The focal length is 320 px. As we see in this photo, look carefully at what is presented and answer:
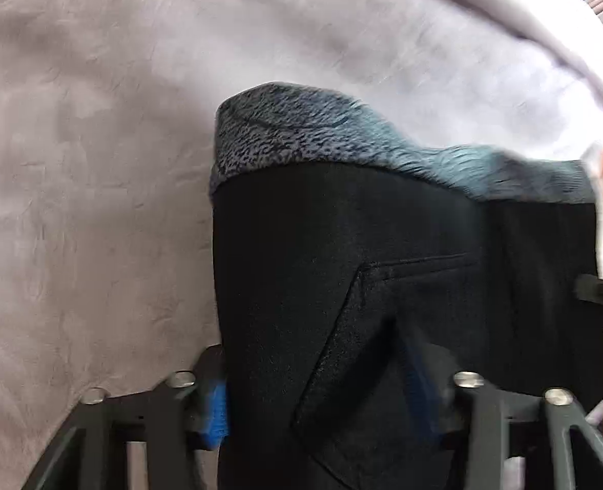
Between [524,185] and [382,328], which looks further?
[524,185]

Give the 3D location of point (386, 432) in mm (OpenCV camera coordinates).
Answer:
(32, 74, 104)

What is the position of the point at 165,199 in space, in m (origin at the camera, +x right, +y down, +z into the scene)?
(-0.073, -0.024, 0.157)

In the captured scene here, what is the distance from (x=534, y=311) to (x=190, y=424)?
0.618 feet

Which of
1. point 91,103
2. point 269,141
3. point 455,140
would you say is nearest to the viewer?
point 269,141

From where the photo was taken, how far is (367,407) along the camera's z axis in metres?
0.10

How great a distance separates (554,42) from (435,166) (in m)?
0.48

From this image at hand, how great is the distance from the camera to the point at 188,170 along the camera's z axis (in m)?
0.16

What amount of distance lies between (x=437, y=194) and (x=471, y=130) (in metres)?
0.16

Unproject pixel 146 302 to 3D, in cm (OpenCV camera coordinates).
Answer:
(-8.0, 3.0, 14.8)

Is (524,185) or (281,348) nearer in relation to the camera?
(281,348)

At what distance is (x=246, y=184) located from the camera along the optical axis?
0.356 ft

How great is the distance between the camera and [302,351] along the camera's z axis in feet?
0.32

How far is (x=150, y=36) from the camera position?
16.1 cm

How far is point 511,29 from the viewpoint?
0.29 m

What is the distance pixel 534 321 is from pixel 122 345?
0.23 metres

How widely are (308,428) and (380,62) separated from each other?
0.806 feet

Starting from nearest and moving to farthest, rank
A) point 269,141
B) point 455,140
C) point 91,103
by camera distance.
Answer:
1. point 269,141
2. point 91,103
3. point 455,140

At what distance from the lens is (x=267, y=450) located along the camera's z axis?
0.09m

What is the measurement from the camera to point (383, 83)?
21.5cm

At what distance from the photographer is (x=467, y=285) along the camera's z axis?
139mm

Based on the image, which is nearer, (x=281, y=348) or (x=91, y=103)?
(x=281, y=348)

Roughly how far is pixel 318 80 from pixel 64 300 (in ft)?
0.70
